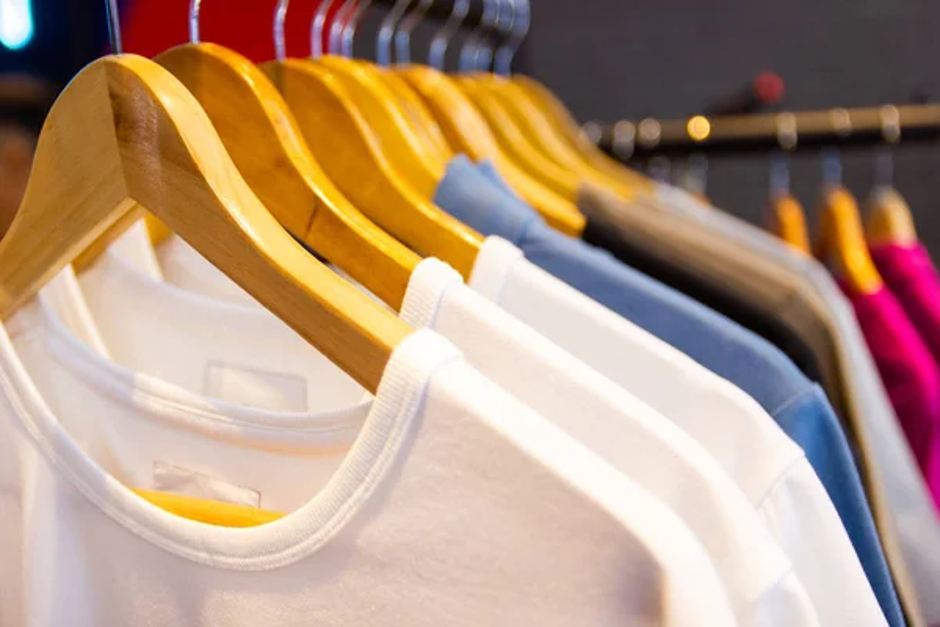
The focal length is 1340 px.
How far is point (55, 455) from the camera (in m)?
0.561
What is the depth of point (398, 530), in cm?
50.5
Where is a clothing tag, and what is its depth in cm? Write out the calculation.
Pixel: (201, 486)
Edge pixels: (154, 474), (260, 502)
Apparent span = sqrt((260 - 154)**2 + (502 - 474)**2) = 110 px
True span ~ 5.0 cm
Depth = focal length * true span / apparent span = 1340 * 5.0 / 110 = 60.9 cm
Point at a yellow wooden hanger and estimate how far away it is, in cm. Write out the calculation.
Pixel: (577, 135)
Edge pixels: (513, 76), (647, 192)
Apparent span = sqrt((647 - 513)**2 + (192 - 76)**2) = 177 px
True span ~ 14.0 cm
Depth = focal length * true span / apparent span = 1340 * 14.0 / 177 = 106.0 cm
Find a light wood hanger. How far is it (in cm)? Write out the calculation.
Pixel: (287, 170)
Edge pixels: (184, 47), (400, 304)
Apparent span = sqrt((400 - 184)**2 + (304 - 47)**2) = 336 px
True span ~ 15.1 cm
Depth = focal length * true span / apparent span = 1340 * 15.1 / 336 = 60.2 cm
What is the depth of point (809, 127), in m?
1.149
